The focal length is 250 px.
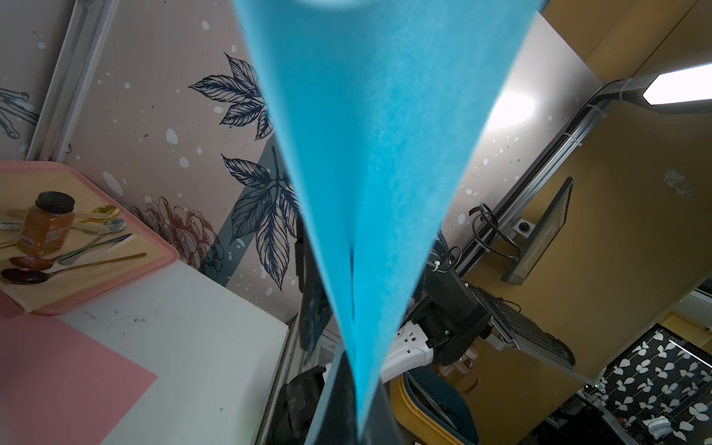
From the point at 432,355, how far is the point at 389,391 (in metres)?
0.371

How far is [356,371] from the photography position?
77 millimetres

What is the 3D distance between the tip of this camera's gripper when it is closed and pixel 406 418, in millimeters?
679

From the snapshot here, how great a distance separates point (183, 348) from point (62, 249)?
290 millimetres

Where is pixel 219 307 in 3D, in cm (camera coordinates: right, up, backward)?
(-32.6, -20.3, -60.3)

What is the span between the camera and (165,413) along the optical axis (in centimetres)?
38.8

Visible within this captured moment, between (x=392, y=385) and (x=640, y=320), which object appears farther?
(x=640, y=320)

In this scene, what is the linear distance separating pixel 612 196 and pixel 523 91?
41.2 cm

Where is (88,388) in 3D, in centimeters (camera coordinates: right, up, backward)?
(-38.2, -23.0, -35.8)

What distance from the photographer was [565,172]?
676 millimetres

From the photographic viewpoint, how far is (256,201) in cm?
66.2

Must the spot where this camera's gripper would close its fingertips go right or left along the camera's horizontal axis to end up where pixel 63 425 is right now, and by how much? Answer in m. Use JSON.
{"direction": "left", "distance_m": 0.372}

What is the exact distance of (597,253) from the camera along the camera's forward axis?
2.458 ft

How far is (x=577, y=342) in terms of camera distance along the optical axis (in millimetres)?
823

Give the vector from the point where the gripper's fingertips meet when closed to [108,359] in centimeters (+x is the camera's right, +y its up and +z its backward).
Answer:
(-39.2, -16.2, -30.1)

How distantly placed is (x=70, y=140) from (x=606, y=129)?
1364 millimetres

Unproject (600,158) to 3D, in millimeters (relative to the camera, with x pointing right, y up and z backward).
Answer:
(666, 148, -673)

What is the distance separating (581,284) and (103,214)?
4.324 ft

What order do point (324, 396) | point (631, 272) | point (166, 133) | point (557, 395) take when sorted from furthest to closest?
point (557, 395) > point (631, 272) > point (166, 133) > point (324, 396)

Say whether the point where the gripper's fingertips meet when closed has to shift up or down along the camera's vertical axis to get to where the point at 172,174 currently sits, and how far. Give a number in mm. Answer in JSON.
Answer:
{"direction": "up", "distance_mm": 155}

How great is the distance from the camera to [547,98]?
599 mm

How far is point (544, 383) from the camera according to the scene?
861mm

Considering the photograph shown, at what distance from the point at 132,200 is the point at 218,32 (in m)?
0.458

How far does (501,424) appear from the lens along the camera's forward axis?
2.930 feet

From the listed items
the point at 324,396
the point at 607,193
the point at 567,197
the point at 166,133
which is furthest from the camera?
the point at 607,193

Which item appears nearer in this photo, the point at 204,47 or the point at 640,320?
the point at 204,47

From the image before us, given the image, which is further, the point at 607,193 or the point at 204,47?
the point at 607,193
